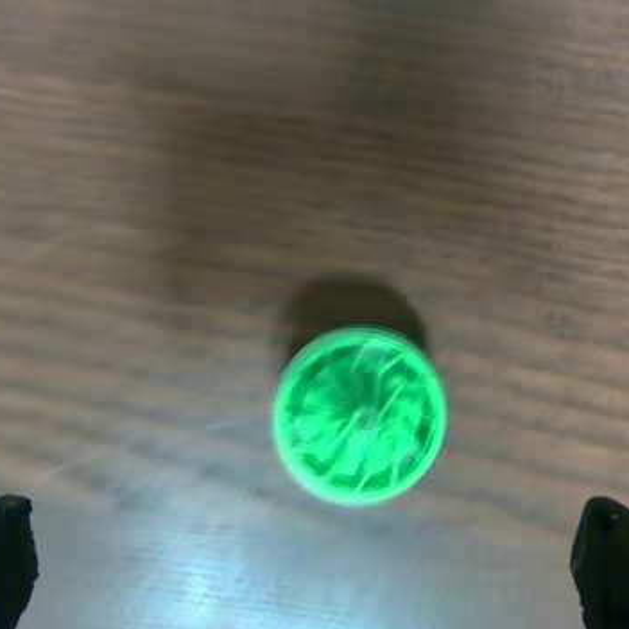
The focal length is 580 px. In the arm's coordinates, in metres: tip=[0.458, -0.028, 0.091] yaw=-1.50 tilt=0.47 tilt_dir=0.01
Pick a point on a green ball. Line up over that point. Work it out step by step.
Green ball: at (361, 404)
Where the gripper would land: (285, 442)
Offset right in the picture ≈ 0.022 m
Offset up in the picture ≈ 0.011 m
Picture right, in the arm's axes = (cos(yaw), sin(yaw)) = (cos(-1.50), sin(-1.50)) = (0.071, -0.997)
Picture up, in the arm's axes = (-sin(yaw), cos(yaw)) = (0.997, 0.071)
Move = offset right × picture right + offset up × picture up = 0.022 × (0.071, -0.997) + 0.011 × (0.997, 0.071) = (0.013, -0.021) m
Goal = tip + move = (0.458, -0.028) + (0.013, -0.021) = (0.471, -0.049) m
Distance to move = √(0.013² + (-0.021)²) = 0.025 m
Already lined up (within 0.02 m)? 0.025 ≥ 0.02, so no
